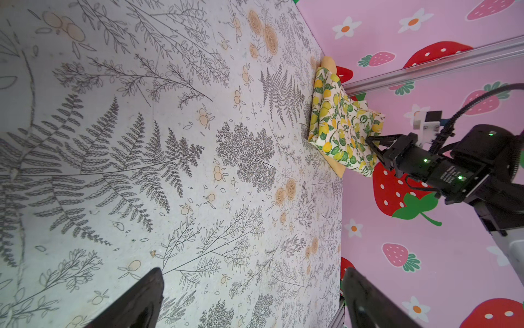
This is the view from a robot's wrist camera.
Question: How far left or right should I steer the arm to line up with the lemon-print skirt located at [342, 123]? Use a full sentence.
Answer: The TCP must translate sideways to align with the lemon-print skirt located at [342, 123], by 20.3 cm to the right.

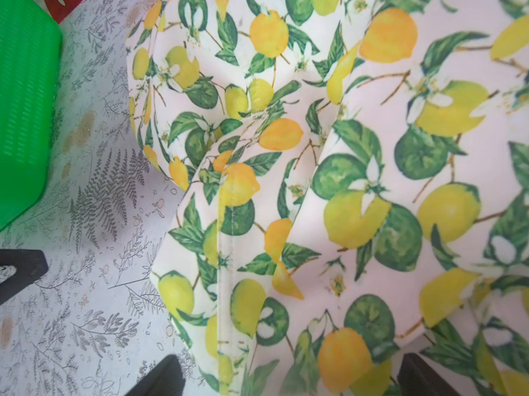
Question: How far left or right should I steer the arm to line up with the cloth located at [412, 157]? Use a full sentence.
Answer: The TCP must translate sideways to align with the cloth located at [412, 157], by 4.5 cm to the right.

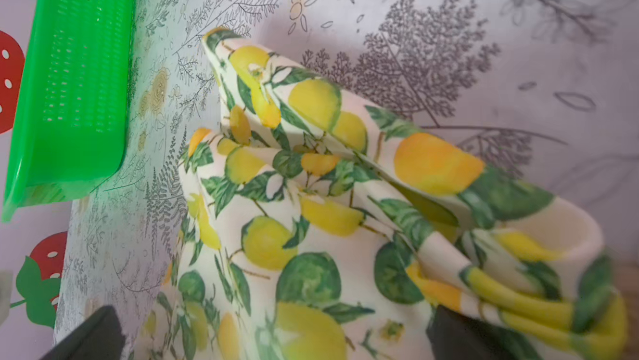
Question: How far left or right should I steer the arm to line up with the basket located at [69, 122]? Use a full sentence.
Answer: The TCP must translate sideways to align with the basket located at [69, 122], by 21.6 cm to the left.

